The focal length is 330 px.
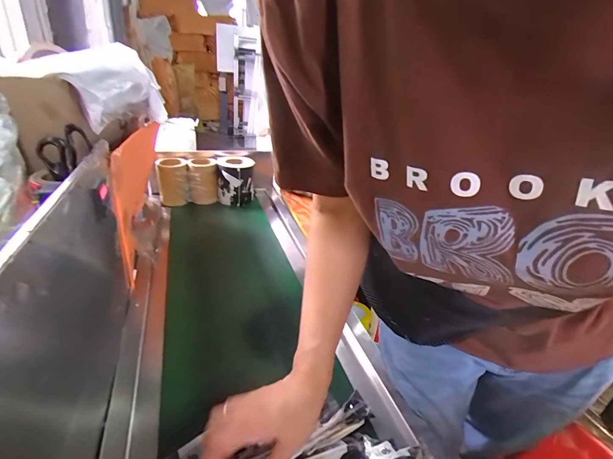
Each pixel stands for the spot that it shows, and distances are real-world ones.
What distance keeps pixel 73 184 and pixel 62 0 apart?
8.343 feet

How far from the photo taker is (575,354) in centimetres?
35.2

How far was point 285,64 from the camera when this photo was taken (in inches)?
9.36

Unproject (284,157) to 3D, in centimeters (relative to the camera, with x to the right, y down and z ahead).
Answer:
(-2.3, -7.6, 35.1)

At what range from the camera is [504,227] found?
20.3cm

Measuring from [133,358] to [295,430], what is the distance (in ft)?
1.323

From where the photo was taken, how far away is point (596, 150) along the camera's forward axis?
160 millimetres

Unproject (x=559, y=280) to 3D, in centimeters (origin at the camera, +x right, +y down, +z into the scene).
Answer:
(15.9, 3.2, 21.0)

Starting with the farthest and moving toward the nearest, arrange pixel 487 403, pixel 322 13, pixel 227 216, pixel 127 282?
pixel 227 216 → pixel 127 282 → pixel 487 403 → pixel 322 13

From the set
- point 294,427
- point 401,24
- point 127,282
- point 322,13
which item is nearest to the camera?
point 401,24

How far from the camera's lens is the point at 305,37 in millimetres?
221

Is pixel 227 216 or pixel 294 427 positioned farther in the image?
pixel 227 216

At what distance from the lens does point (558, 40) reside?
0.149 metres

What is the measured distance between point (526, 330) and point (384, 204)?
0.238 meters

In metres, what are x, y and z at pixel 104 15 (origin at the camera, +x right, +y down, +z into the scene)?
(-1.331, -1.412, 2.202)

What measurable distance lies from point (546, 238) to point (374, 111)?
0.416 feet

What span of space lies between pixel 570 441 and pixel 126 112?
1157 millimetres

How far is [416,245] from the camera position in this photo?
25.3cm

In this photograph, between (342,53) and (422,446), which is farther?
(422,446)

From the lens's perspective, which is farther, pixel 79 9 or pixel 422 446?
pixel 79 9

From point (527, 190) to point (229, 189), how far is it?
3.409 ft

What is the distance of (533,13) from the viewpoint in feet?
0.484

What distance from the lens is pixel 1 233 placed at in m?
0.456
